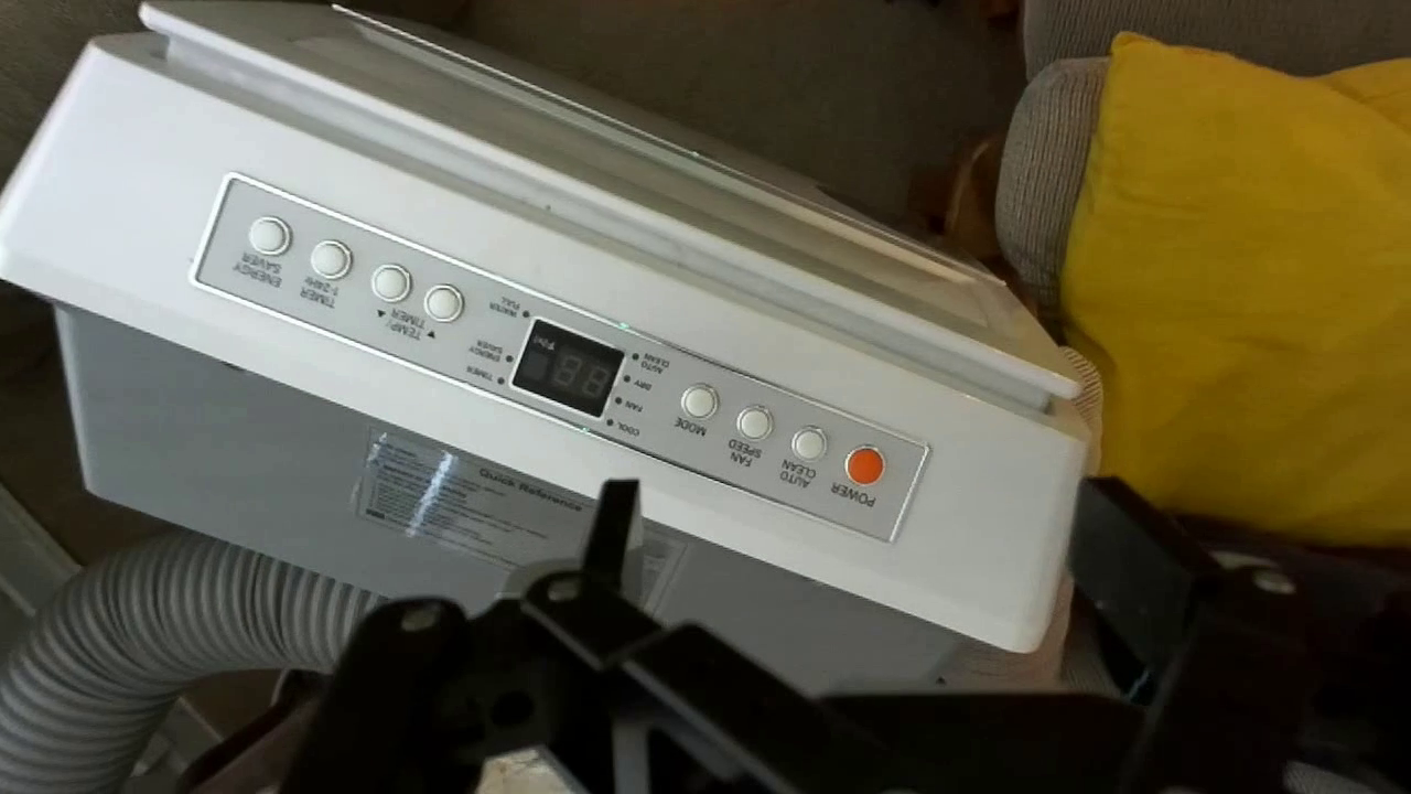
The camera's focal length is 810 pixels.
Q: If the red button near column 864, row 464 were knocked directly away from the dark display near column 570, row 365, would it slide toward the left or right edge of the picture?
A: right
Q: In a horizontally flipped copy of this photo, is the dark display near column 570, row 365 to the left or right of the red button near column 864, row 464?
A: right
